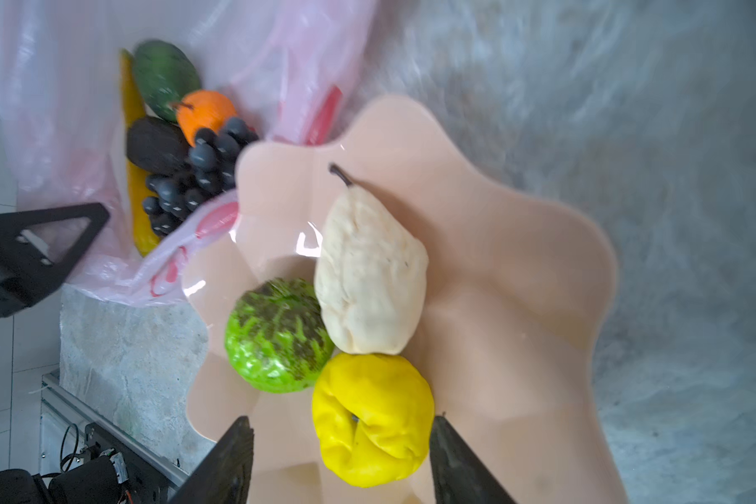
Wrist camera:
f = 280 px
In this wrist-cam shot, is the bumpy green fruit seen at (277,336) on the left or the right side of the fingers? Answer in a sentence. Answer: The lateral correction needed for the bumpy green fruit seen at (277,336) is to the left.
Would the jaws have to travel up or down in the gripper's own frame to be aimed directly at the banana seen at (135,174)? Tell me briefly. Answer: You'd move up.
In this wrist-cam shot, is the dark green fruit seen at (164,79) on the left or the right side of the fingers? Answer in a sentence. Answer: The lateral correction needed for the dark green fruit seen at (164,79) is to the left.
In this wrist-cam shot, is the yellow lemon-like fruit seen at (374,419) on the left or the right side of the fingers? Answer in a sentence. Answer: The lateral correction needed for the yellow lemon-like fruit seen at (374,419) is to the right.
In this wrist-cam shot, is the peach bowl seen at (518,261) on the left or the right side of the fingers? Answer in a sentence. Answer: The lateral correction needed for the peach bowl seen at (518,261) is to the right.
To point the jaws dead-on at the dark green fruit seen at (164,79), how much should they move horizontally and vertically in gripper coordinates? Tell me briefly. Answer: Shift 16.3 cm left and 11.9 cm up.
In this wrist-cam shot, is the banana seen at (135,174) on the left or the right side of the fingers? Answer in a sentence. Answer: The lateral correction needed for the banana seen at (135,174) is to the left.
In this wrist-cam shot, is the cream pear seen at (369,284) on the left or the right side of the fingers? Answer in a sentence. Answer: The lateral correction needed for the cream pear seen at (369,284) is to the right.
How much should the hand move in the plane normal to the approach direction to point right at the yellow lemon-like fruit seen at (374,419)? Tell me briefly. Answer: Move 1.9 cm right and 3.9 cm down.
